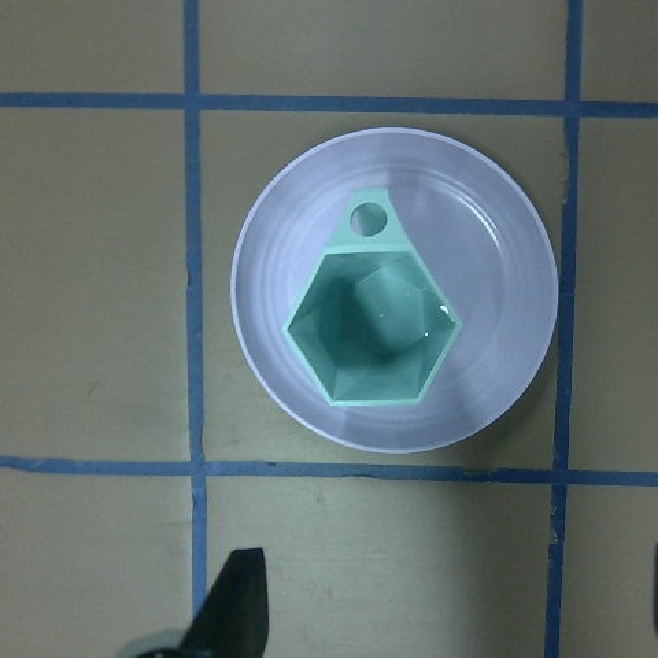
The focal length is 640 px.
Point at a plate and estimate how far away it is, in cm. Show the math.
Location: (472, 222)
Edges: (230, 289), (557, 289)
Apparent size = 557 - 230 = 327 px
Real size ≈ 20.3 cm
Distance = focal length · real size / apparent size = 640 · 20.3 / 327 = 39.7 cm
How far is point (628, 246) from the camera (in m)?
0.412
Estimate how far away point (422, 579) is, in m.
0.435
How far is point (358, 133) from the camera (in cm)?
38.5
